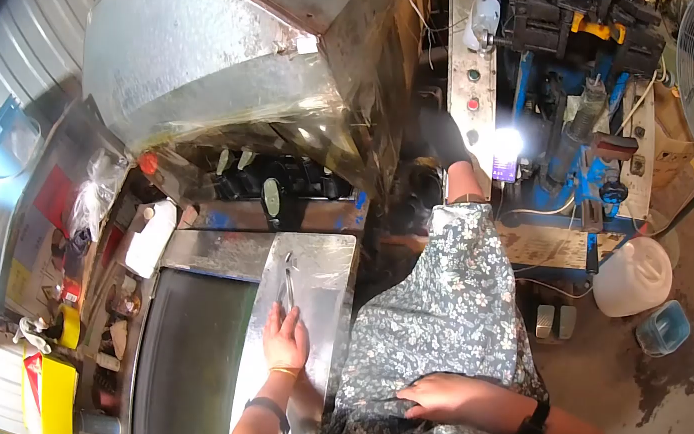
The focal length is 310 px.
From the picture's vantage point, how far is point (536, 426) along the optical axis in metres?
0.282

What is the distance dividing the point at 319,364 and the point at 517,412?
384mm

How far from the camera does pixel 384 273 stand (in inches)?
41.89

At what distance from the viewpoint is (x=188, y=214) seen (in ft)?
3.279

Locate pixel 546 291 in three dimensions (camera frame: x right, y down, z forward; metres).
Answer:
(0.899, 0.333, 1.162)

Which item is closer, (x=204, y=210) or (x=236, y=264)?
(x=236, y=264)

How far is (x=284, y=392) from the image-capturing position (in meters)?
0.489

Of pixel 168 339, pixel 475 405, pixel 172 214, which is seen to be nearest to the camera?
pixel 475 405

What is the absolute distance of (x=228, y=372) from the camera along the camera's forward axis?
24.99 inches

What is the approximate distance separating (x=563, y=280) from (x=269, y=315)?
49.18 inches

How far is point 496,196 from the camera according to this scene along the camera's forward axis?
32.48 inches

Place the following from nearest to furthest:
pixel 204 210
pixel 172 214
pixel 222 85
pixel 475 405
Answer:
pixel 475 405
pixel 222 85
pixel 172 214
pixel 204 210

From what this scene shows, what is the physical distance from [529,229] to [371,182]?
50.3 centimetres

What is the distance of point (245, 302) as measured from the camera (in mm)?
725

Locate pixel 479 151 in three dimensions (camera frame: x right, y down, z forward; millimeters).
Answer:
(353, -186, 774)

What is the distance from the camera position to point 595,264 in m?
0.427

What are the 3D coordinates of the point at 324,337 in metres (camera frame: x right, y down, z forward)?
(-0.052, 0.239, 0.591)

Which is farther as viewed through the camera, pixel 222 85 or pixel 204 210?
pixel 204 210

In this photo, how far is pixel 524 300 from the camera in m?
1.161

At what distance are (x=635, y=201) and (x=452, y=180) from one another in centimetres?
58.8

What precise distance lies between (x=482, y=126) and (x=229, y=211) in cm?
83.8

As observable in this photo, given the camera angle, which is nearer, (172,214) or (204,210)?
(172,214)

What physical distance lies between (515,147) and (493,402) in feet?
2.284
